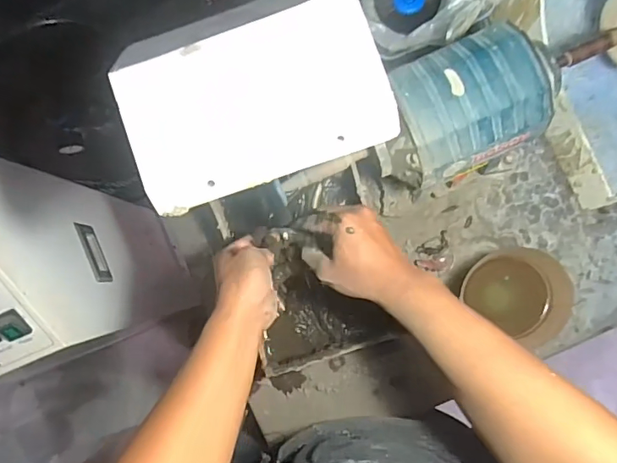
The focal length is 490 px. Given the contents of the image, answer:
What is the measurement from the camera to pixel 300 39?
0.365 m

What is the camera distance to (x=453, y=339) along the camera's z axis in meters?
0.431

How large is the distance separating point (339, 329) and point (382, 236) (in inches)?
7.77

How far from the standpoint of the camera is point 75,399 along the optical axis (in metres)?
1.395

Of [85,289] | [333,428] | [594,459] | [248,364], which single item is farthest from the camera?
[85,289]

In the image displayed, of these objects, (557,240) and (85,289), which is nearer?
(557,240)

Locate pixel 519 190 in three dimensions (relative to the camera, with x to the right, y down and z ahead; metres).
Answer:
(0.281, -0.054, 0.682)

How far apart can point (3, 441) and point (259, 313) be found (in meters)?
1.285

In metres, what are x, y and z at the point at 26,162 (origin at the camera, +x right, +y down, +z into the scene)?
(-0.415, -0.100, 0.706)

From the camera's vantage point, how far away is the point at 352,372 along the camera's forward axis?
2.174ft

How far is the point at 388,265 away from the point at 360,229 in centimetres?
4.4

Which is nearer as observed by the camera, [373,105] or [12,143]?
[373,105]

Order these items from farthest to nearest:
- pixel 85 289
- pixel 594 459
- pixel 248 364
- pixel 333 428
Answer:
pixel 85 289 > pixel 333 428 > pixel 248 364 > pixel 594 459

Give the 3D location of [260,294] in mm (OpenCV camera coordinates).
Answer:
(-50, 66, 501)

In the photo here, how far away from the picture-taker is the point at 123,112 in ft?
1.175

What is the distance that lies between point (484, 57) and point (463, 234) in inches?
9.76

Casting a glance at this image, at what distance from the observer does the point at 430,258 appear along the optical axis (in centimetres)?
67.1

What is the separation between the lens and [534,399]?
38.9 centimetres

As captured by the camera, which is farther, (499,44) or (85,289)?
(85,289)

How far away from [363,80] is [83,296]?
56.9 cm

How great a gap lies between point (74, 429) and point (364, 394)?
3.641ft

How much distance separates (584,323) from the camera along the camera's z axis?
2.187 ft

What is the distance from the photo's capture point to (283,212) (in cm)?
56.4
